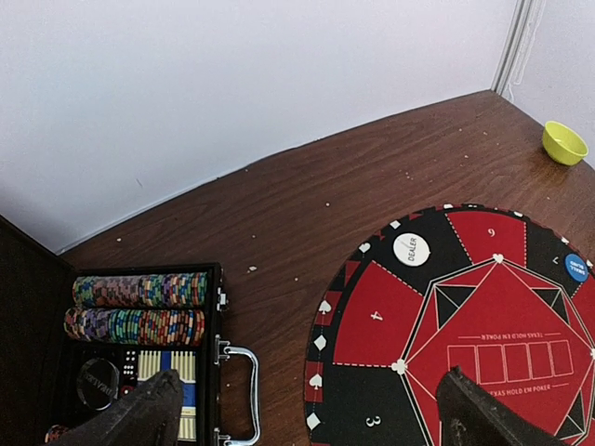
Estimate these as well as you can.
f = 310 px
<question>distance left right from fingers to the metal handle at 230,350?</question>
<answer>Measured sideways from the fingers, the position of the metal handle at 230,350 is 80 millimeters to the left.</answer>
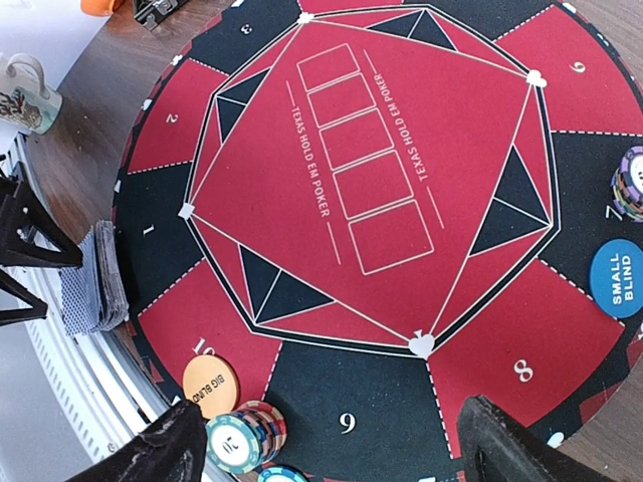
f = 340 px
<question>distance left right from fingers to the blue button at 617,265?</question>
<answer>Measured sideways from the fingers, the position of the blue button at 617,265 is 177 millimeters to the right.</answer>
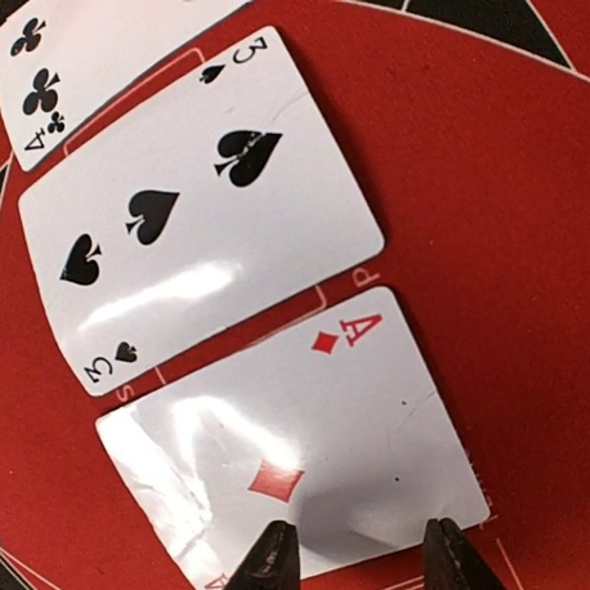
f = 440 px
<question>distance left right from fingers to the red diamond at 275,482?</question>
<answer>Measured sideways from the fingers, the position of the red diamond at 275,482 is 20 millimeters to the left.</answer>
